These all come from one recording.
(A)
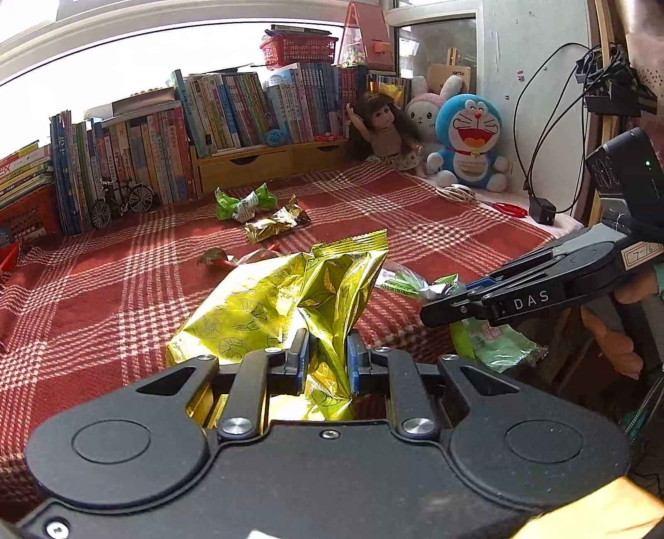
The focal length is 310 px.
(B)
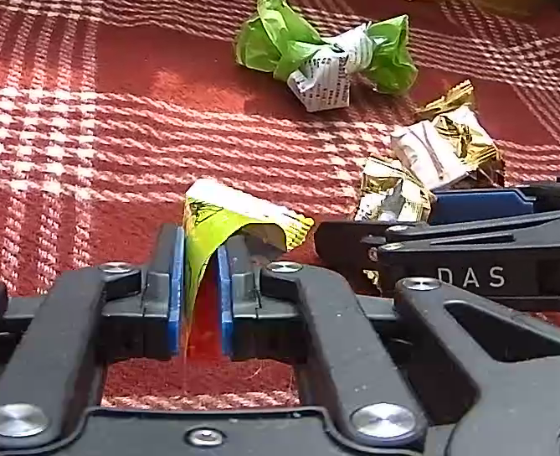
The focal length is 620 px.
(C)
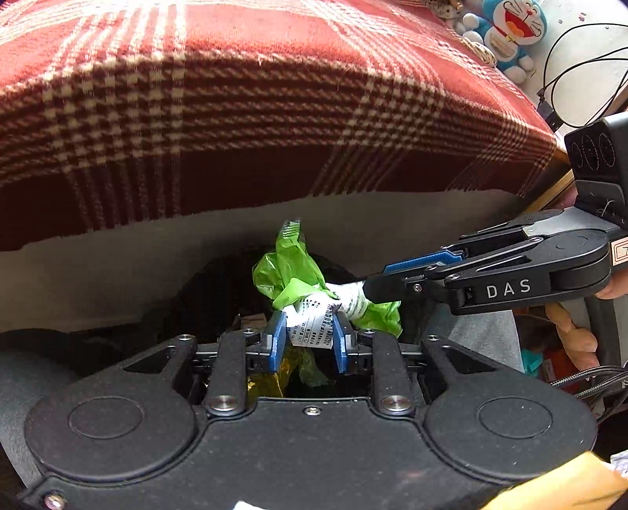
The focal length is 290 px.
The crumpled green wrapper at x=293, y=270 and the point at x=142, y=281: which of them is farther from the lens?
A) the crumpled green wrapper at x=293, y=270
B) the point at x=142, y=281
B
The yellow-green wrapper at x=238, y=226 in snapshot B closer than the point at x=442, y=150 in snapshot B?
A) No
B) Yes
B
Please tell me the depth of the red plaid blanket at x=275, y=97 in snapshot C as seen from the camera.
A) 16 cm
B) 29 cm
A
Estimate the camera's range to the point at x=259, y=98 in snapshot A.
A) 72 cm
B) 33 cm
A
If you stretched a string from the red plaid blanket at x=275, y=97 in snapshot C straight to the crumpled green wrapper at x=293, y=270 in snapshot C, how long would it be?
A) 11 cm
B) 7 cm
A
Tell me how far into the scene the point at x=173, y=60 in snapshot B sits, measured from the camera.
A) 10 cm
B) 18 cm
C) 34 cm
C
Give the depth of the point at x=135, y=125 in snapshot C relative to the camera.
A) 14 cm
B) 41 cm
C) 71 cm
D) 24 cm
A
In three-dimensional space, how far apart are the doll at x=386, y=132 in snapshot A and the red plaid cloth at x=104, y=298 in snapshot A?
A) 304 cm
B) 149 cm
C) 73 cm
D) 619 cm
C
